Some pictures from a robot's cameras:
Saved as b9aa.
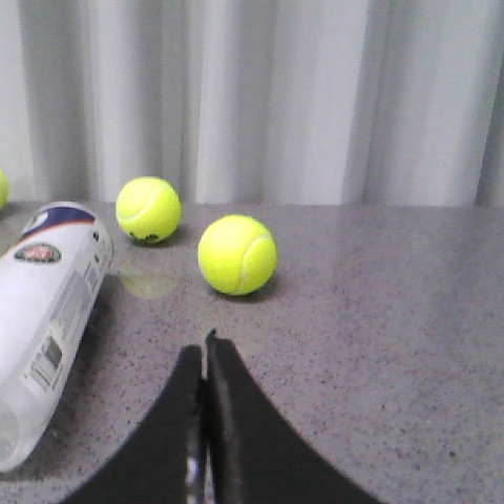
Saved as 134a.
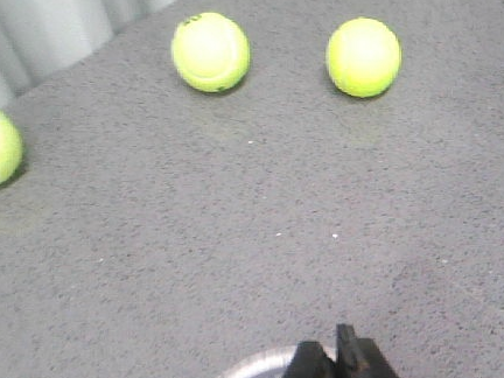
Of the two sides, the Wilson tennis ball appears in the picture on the right.
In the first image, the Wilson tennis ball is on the left.
